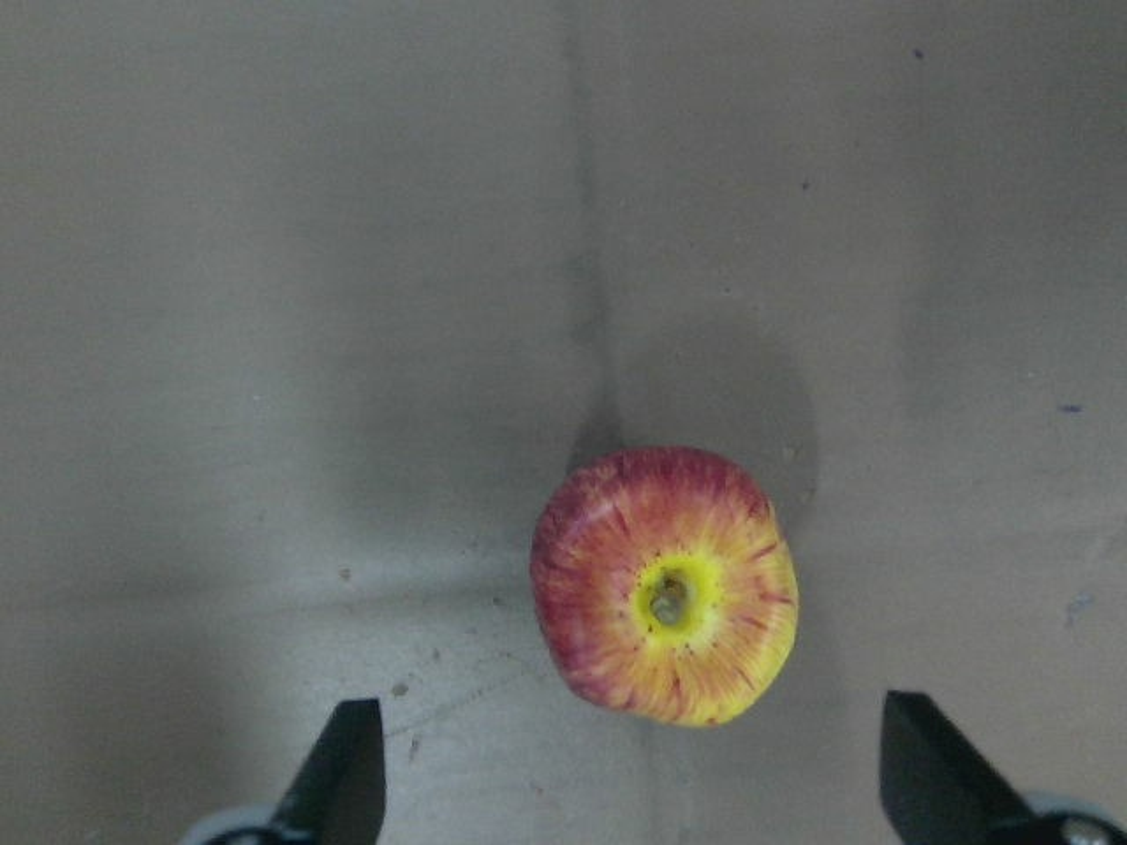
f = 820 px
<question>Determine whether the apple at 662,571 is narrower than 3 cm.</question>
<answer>nope</answer>
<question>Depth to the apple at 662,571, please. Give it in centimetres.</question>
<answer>19 cm</answer>
